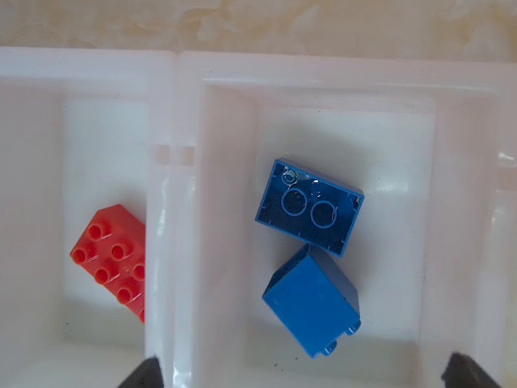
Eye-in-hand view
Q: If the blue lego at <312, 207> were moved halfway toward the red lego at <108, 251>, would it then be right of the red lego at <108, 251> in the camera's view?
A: yes
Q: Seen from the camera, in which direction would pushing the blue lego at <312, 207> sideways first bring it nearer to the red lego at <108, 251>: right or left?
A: left
